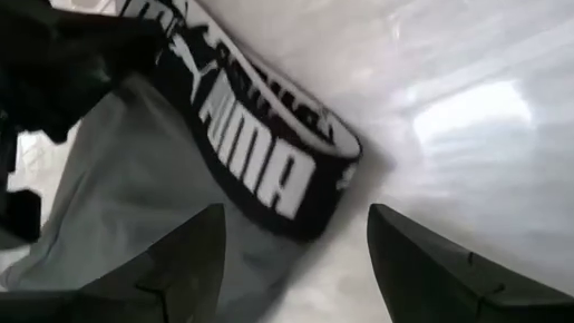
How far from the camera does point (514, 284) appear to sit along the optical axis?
0.211 ft

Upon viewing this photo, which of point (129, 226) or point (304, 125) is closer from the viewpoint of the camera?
point (304, 125)

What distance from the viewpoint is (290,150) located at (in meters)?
0.13

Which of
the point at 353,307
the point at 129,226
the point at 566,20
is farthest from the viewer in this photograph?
the point at 129,226

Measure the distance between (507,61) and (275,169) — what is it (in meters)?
0.08

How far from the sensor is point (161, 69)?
19.6cm

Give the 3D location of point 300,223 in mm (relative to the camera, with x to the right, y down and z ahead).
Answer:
(5, 23, 135)

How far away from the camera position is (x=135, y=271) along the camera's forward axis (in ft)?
0.21

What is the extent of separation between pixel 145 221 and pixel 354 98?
0.14 meters

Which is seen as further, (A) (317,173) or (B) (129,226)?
(B) (129,226)

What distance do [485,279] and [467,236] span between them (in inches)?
2.04

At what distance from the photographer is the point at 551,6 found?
102 mm

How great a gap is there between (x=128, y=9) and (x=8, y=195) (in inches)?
5.15

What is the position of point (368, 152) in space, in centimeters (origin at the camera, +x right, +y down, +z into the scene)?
(3.0, -0.4, 13.6)

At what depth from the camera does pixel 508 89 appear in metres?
0.11

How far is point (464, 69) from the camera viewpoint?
0.12m

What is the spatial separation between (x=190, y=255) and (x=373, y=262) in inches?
2.16

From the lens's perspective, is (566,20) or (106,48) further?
(106,48)

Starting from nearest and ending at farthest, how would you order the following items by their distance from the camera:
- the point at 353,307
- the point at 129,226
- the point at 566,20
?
the point at 566,20 < the point at 353,307 < the point at 129,226

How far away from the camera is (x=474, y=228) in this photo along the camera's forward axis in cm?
11.3

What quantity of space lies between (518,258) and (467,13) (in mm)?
74

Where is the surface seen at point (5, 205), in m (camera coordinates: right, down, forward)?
(-0.124, 0.019, 0.149)

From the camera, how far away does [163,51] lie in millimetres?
196
